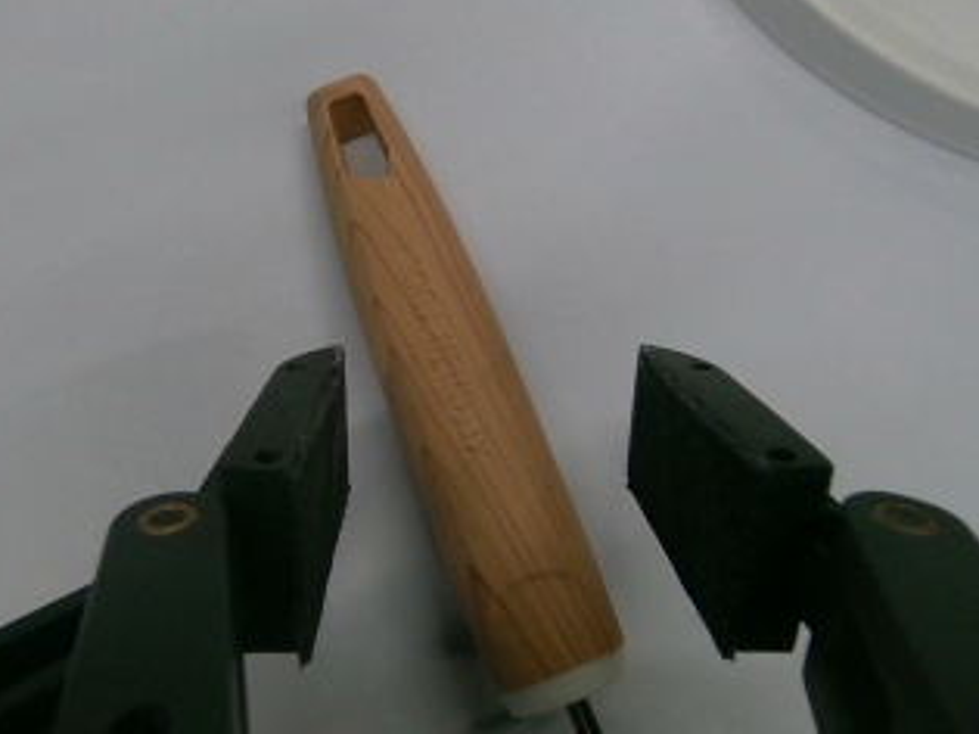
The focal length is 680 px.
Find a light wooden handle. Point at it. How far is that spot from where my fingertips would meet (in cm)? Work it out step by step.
Where the fingertips would meet: pixel (477, 405), depth: about 11.4 cm
Light wooden handle: pixel (445, 362), depth: about 11.0 cm
Ahead = object depth - fingertip depth = 11.0 - 11.4 = -0.4 cm
Right of the fingertips: about -0.5 cm
Down from the fingertips: about -0.7 cm
Total distance = sqrt(ahead^2 + right^2 + down^2) = sqrt((-0.4)^2 + (-0.5)^2 + (-0.7)^2) = 0.9 cm
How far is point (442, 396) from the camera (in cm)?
10.8
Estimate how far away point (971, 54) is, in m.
0.152
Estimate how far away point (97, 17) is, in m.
0.155
